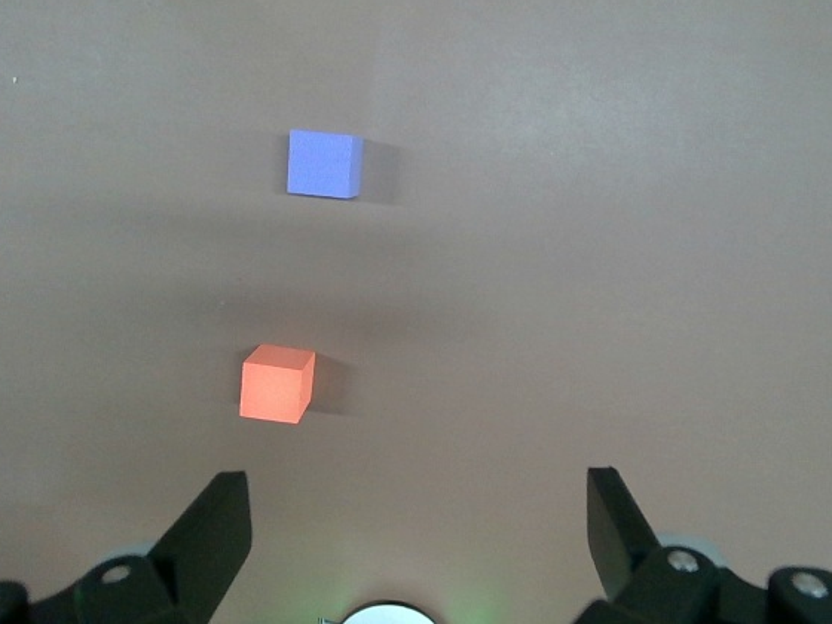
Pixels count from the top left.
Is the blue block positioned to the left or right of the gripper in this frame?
left
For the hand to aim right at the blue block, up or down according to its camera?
up
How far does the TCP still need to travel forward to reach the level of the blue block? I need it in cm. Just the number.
40.6
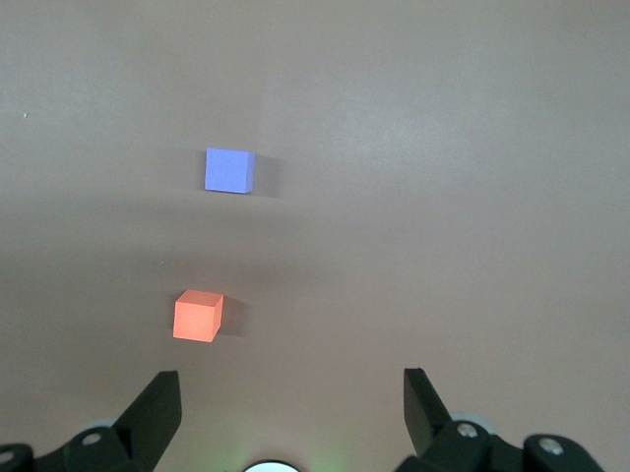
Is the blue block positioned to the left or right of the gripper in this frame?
left
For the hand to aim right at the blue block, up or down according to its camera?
up
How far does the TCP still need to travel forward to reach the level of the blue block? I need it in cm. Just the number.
40.7
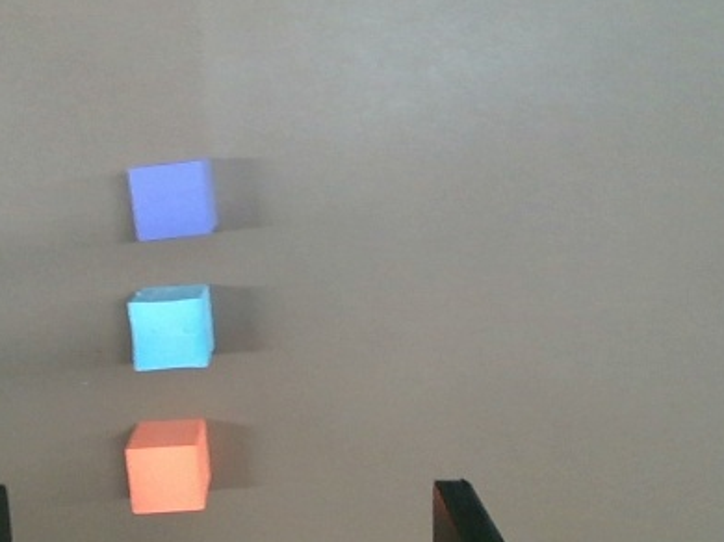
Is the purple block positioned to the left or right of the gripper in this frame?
left
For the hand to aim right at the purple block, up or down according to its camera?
up
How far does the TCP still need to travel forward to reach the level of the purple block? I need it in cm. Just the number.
43.1
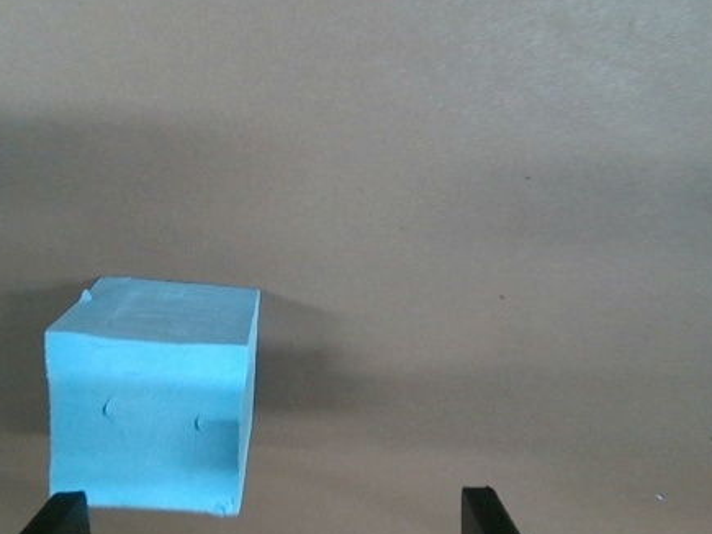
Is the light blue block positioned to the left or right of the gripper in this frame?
left
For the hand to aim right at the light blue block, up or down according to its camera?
up
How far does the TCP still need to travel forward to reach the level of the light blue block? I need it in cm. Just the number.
1.6
